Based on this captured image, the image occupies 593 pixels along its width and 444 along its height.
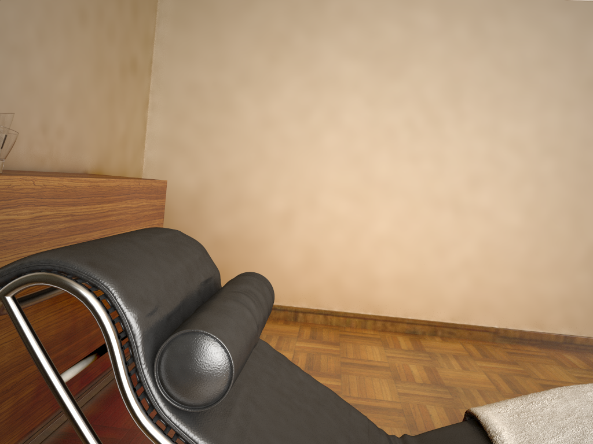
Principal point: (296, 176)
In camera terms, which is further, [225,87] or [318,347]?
[225,87]

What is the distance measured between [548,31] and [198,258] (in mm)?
3122

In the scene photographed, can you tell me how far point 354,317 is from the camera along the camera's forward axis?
11.3ft

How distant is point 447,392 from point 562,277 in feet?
4.68

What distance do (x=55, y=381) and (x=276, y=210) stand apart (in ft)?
8.91

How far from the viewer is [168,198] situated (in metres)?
3.57

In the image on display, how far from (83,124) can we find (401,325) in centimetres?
235

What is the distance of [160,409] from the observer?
0.81 m

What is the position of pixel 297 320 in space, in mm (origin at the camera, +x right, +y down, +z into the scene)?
(6, 986, 3482)

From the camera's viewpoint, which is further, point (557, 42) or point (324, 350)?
point (557, 42)

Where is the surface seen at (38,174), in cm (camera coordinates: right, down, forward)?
(-91, -1, 180)

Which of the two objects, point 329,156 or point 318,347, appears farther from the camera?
point 329,156

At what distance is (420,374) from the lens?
8.75 feet

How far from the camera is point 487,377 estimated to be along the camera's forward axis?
271cm

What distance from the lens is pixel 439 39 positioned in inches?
136

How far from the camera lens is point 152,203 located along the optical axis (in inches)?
101

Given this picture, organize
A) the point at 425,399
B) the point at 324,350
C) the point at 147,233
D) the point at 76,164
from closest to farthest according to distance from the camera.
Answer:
the point at 147,233
the point at 425,399
the point at 76,164
the point at 324,350

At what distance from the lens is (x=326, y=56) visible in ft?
11.5

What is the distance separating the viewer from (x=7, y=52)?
6.67 ft

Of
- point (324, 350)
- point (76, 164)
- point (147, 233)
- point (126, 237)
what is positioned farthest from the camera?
point (324, 350)

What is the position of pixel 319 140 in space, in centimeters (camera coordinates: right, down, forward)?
(16, -25, 350)

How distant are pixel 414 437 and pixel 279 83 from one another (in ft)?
8.57

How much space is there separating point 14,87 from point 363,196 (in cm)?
218
